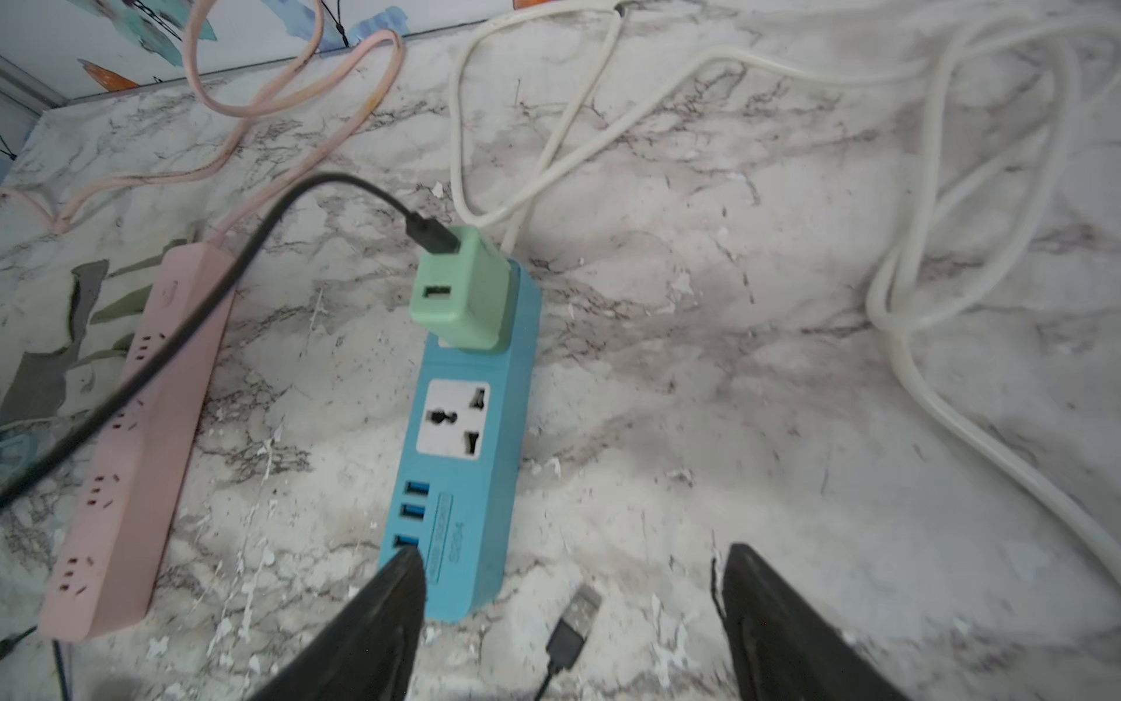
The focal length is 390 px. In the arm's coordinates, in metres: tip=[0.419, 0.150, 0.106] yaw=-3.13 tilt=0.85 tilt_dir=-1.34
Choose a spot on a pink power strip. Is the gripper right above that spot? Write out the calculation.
Pink power strip: at (103, 580)
Going straight down, the gripper lands at: (614, 541)
Error right in the image: about -0.278 m
Error up in the image: about -0.024 m
Image right, in the arm's axes = (cos(yaw), sin(yaw)) = (cos(-3.13), sin(-3.13)) = (-1.000, -0.012)
Image up, in the arm's axes = (-sin(yaw), cos(yaw)) = (0.012, -1.000)
Move = error right * image right + error up * image up = -0.278 * (-1.000, -0.012) + (-0.024) * (0.012, -1.000) = (0.278, 0.027) m
Goal = tip + move = (0.419, 0.150) + (0.278, 0.027) = (0.697, 0.177) m
Distance to move = sqrt(0.278^2 + 0.027^2) = 0.279 m
Lined up (within 0.02 m)? 0.279 >= 0.02, so no
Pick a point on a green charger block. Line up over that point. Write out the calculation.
Green charger block: at (461, 288)
Going straight down, the gripper lands at: (614, 541)
Error right in the image: about -0.047 m
Error up in the image: about 0.089 m
Image right, in the arm's axes = (cos(yaw), sin(yaw)) = (cos(-3.13), sin(-3.13)) = (-1.000, -0.012)
Image up, in the arm's axes = (-sin(yaw), cos(yaw)) = (0.012, -1.000)
Move = error right * image right + error up * image up = -0.047 * (-1.000, -0.012) + 0.089 * (0.012, -1.000) = (0.048, -0.088) m
Goal = tip + move = (0.419, 0.150) + (0.048, -0.088) = (0.467, 0.062) m
Distance to move = sqrt(0.048^2 + (-0.088)^2) = 0.100 m
Lined up already (within 0.02 m)? 0.100 >= 0.02, so no
